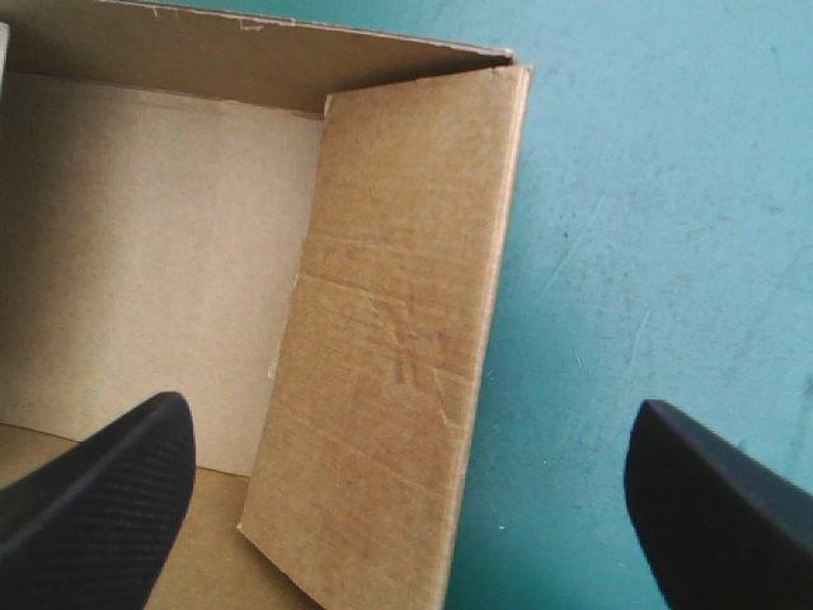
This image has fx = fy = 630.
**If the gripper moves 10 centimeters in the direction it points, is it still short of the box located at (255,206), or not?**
Yes

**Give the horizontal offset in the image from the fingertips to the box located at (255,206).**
Left 7.4 centimeters

